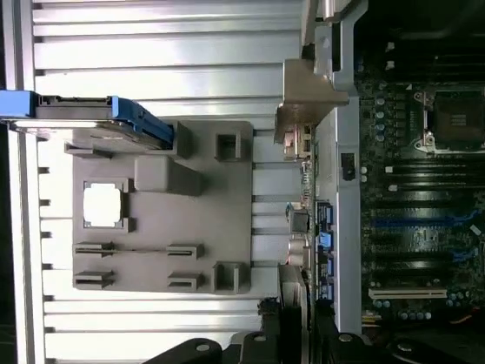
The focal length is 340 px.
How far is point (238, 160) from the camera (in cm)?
38.7
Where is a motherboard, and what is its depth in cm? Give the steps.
Position in the image: (458, 145)
Edges: (455, 45), (461, 318)
Apparent span = sqrt((461 - 455)**2 + (318 - 45)**2) = 273 px
Physical span ~ 30.4 cm
Distance = focal length * physical span / apparent span = 340 * 30.4 / 273 = 37.9 cm
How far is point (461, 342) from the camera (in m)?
0.346
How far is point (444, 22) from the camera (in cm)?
35.2
